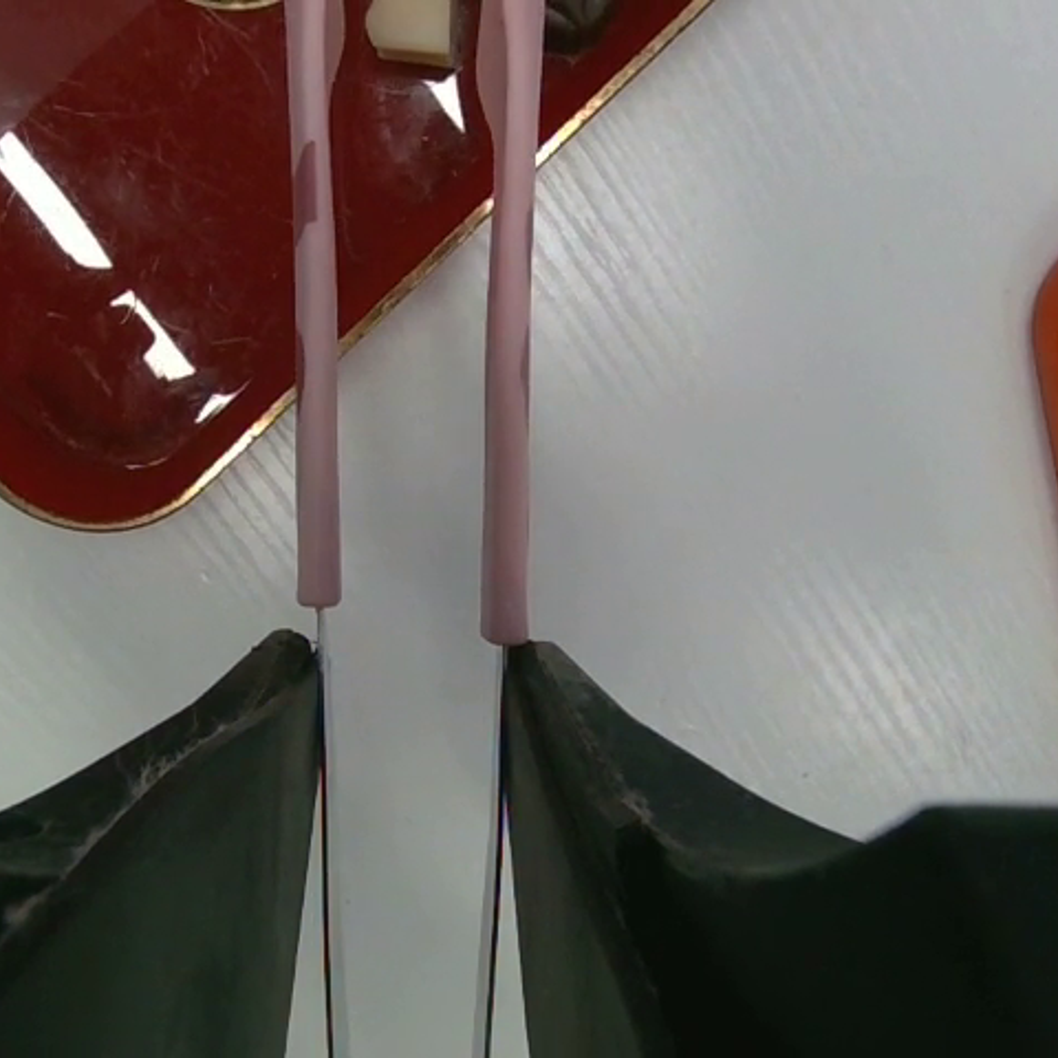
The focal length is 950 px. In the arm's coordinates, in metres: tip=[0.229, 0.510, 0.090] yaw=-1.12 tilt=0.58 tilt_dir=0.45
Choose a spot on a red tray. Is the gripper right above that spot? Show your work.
Red tray: pixel (40, 263)
Where the gripper would land: (414, 517)
Error right in the picture ≈ -0.079 m
Error up in the picture ≈ 0.055 m
Picture right, in the arm's axes = (cos(yaw), sin(yaw)) = (cos(-1.12), sin(-1.12)) = (0.436, -0.900)
Picture up, in the arm's axes = (-sin(yaw), cos(yaw)) = (0.900, 0.436)
Move = error right × picture right + error up × picture up = -0.079 × (0.436, -0.900) + 0.055 × (0.900, 0.436) = (0.015, 0.095) m
Goal = tip + move = (0.229, 0.510) + (0.015, 0.095) = (0.244, 0.605) m
Distance to move = √(0.015² + 0.095²) = 0.096 m
Lined up (within 0.02 m)? 0.096 ≥ 0.02, so no
